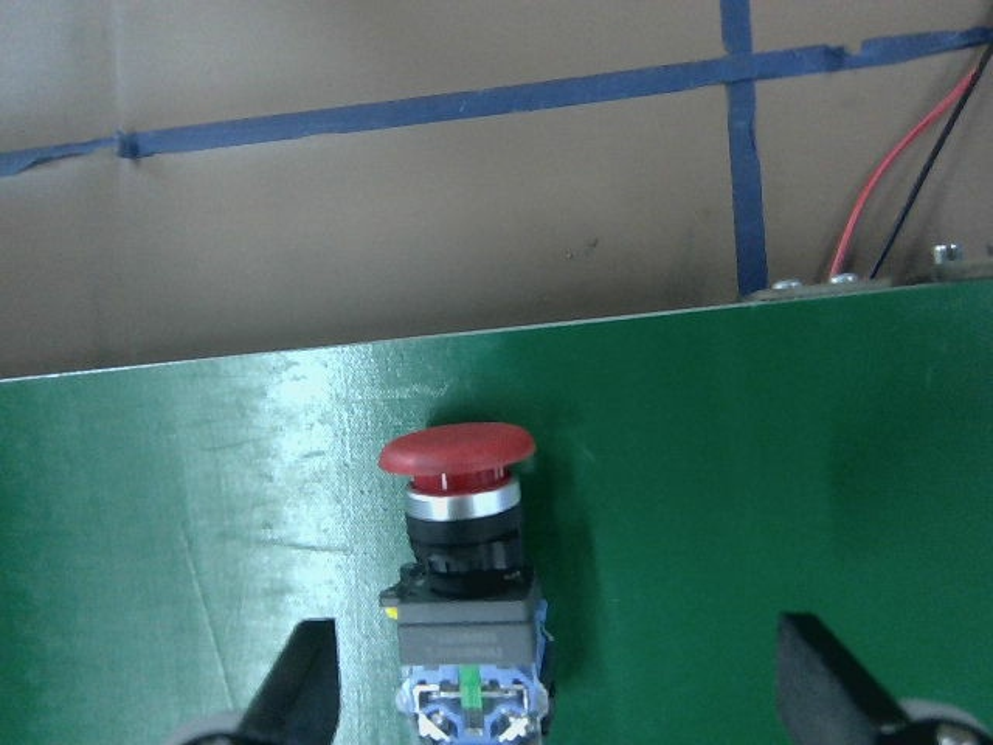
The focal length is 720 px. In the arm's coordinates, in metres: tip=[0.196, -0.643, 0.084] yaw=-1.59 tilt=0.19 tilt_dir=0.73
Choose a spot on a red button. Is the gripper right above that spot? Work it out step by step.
Red button: at (450, 458)
Going straight down, the gripper lands at: (561, 586)
Gap right in the picture ≈ -0.026 m
Gap up in the picture ≈ 0.038 m
Picture right, in the arm's axes = (cos(yaw), sin(yaw)) = (cos(-1.59), sin(-1.59)) = (-0.019, -1.000)
Picture up, in the arm's axes = (-sin(yaw), cos(yaw)) = (1.000, -0.019)
Move = gap right × picture right + gap up × picture up = -0.026 × (-0.019, -1.000) + 0.038 × (1.000, -0.019) = (0.038, 0.025) m
New position = tip + move = (0.196, -0.643) + (0.038, 0.025) = (0.234, -0.618) m
Length of the move = √(0.038² + 0.025²) = 0.045 m
Lined up (within 0.02 m)? 0.045 ≥ 0.02, so no
